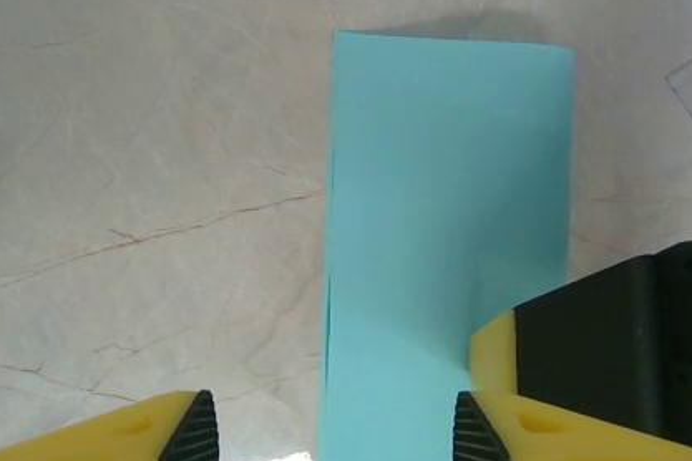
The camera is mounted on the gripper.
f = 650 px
Q1. Fingertips to the paper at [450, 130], what's the distance? (Unit: centimetres) Round it. Use a full sentence.
A1. Measured from the fingertips, the paper is 15 centimeters away.

